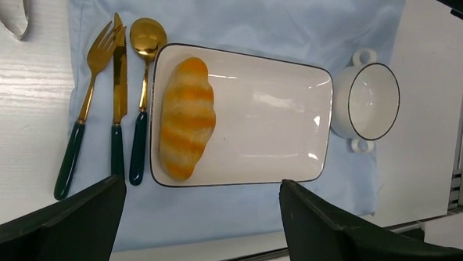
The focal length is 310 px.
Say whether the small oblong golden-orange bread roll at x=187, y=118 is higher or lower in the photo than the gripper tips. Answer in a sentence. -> The small oblong golden-orange bread roll at x=187, y=118 is higher in the photo.
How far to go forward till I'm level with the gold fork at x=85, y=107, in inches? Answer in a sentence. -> Along the tool axis, the gold fork at x=85, y=107 sits beyond the tool tip by 5.7 in.
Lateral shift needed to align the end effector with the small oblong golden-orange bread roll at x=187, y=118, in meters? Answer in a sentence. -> The lateral offset of the small oblong golden-orange bread roll at x=187, y=118 from the gripper fingertips is 0.021 m to the left.
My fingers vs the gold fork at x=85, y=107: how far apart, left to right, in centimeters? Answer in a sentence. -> The left-right offset of the gold fork at x=85, y=107 with respect to the end effector is 12.4 cm to the left.
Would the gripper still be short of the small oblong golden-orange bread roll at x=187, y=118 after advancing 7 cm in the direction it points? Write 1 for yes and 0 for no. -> 1
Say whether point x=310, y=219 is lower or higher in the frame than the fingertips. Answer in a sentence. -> In the frame, point x=310, y=219 appears lower than the fingertips.
